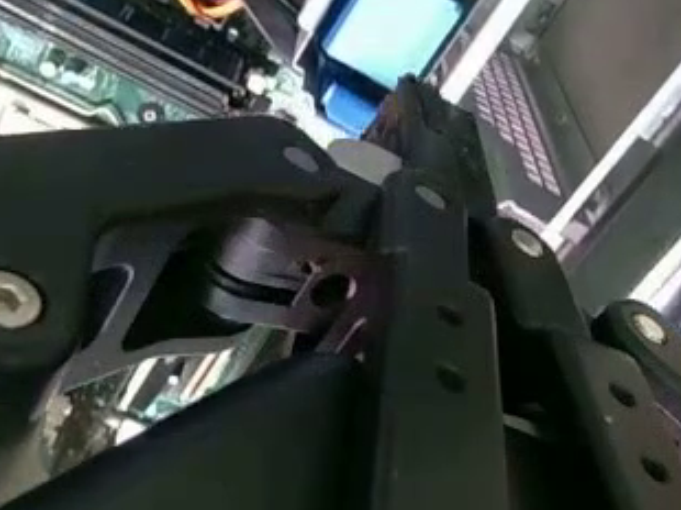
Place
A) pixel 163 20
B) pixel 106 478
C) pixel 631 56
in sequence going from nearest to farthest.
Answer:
pixel 106 478, pixel 631 56, pixel 163 20

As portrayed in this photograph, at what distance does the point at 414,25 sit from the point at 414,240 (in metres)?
0.11

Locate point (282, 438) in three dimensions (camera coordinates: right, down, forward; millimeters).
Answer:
(-5, 16, 78)

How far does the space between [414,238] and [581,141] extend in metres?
0.18

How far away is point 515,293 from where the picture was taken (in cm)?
11.4

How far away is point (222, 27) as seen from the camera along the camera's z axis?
339mm

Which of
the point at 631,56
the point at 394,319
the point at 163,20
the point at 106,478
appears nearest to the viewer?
the point at 106,478

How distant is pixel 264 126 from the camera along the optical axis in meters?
0.11

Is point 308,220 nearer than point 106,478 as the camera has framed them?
No

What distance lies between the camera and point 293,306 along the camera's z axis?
4.38 inches

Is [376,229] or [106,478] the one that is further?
[376,229]

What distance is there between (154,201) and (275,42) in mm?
192

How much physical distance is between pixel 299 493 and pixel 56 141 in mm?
46

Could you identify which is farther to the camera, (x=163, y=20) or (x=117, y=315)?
(x=163, y=20)

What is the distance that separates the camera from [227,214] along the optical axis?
10.2 cm

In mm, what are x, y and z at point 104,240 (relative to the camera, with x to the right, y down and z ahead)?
(-24, -2, 87)

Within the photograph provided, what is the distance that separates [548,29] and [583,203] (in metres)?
0.16

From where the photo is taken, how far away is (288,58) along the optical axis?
27.7 centimetres

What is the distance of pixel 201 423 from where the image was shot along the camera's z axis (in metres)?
0.08

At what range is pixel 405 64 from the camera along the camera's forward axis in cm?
20.3

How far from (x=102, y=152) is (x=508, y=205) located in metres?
0.15

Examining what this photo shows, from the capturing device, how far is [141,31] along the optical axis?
0.33m

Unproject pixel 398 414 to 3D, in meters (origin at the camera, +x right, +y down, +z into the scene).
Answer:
(0.005, 0.014, 0.077)
